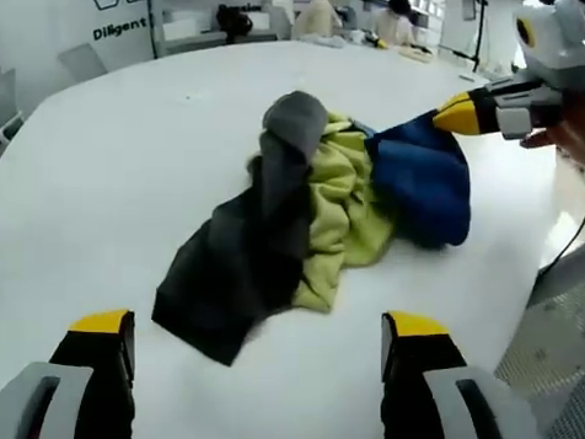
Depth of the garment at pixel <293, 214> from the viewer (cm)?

18.1cm

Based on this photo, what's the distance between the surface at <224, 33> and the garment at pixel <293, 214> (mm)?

2172mm

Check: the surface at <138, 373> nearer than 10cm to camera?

nope

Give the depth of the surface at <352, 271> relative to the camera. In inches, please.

8.0in

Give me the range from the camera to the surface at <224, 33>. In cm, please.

166.9cm

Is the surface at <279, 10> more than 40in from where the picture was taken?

yep

